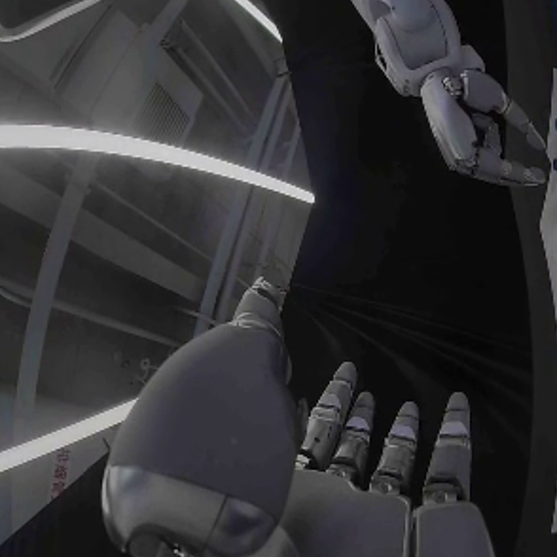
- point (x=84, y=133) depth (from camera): 109 centimeters
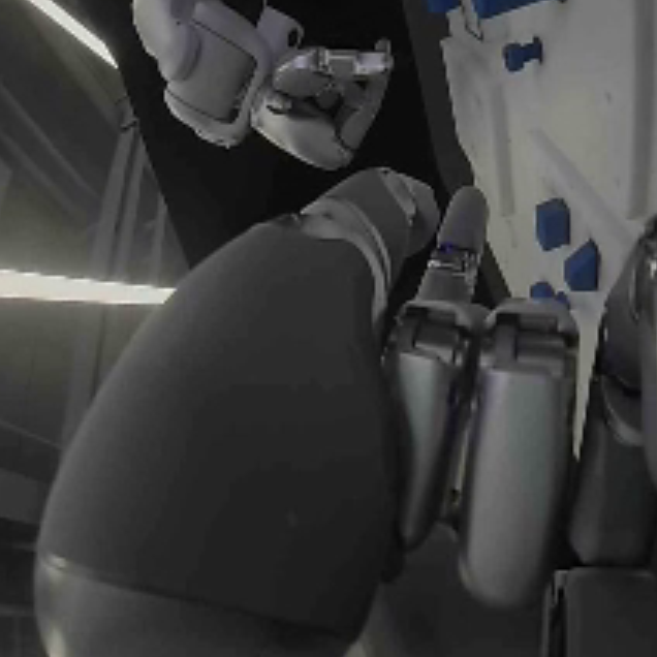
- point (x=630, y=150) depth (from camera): 13 centimeters
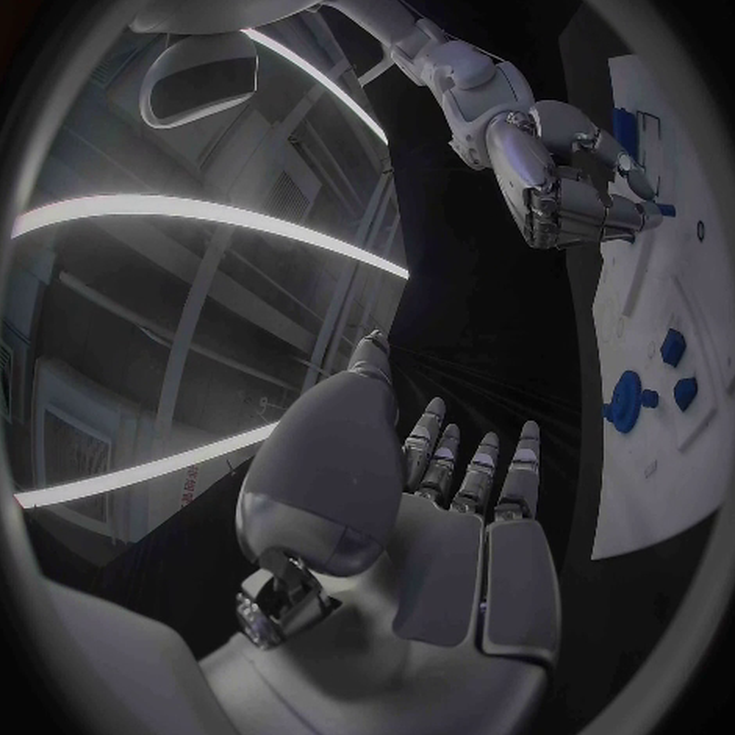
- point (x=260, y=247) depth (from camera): 225 centimeters
